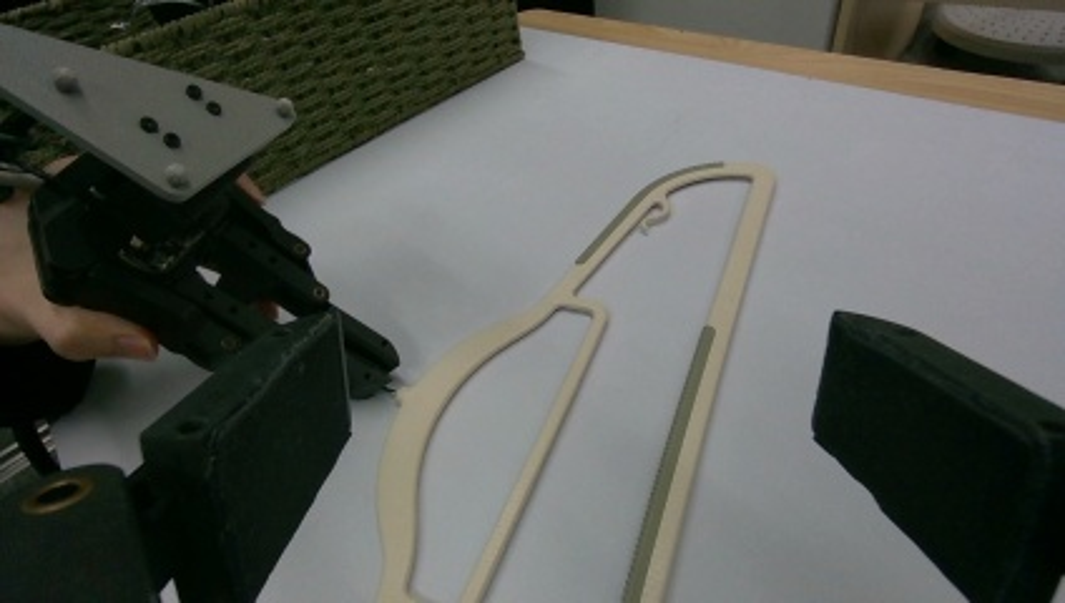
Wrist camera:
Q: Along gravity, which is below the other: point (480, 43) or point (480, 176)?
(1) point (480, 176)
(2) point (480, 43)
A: (1)
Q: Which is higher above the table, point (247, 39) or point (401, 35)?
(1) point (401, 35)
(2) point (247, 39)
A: (2)
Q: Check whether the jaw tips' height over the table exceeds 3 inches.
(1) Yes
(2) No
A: (1)
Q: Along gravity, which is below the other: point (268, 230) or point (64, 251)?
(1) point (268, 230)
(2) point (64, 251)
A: (1)
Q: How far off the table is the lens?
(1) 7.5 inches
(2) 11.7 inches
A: (1)
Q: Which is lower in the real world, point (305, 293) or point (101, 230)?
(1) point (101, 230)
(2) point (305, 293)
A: (2)
